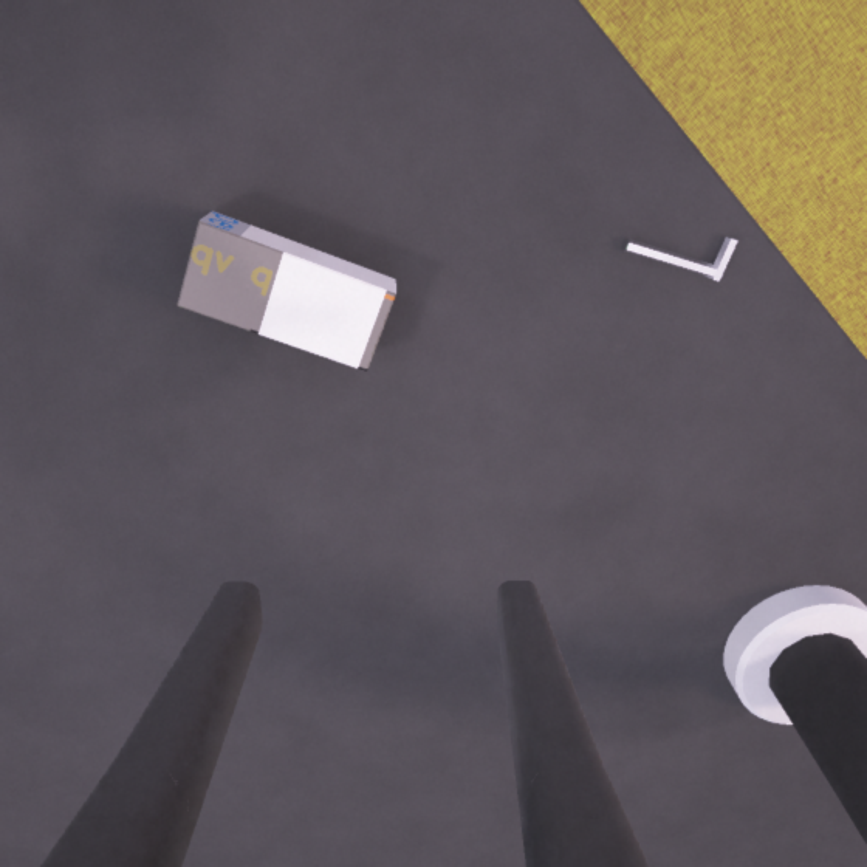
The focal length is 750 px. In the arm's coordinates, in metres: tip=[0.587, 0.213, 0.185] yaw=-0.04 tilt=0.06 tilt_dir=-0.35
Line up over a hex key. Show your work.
Hex key: pixel (685, 260)
Going straight down, the gripper lands at: (385, 294)
Gap right in the picture ≈ 0.137 m
Gap up in the picture ≈ 0.007 m
Picture right, in the arm's axes = (cos(yaw), sin(yaw)) = (cos(-0.04), sin(-0.04)) = (0.999, -0.040)
Picture up, in the arm's axes = (-sin(yaw), cos(yaw)) = (0.040, 0.999)
Move = gap right * picture right + gap up * picture up = 0.137 * (0.999, -0.040) + 0.007 * (0.040, 0.999) = (0.137, 0.002) m
Goal = tip + move = (0.587, 0.213) + (0.137, 0.002) = (0.724, 0.215) m
Length of the move = sqrt(0.137^2 + 0.002^2) = 0.137 m
Lined up before the move (within 0.02 m)? 0.137 >= 0.02, so no
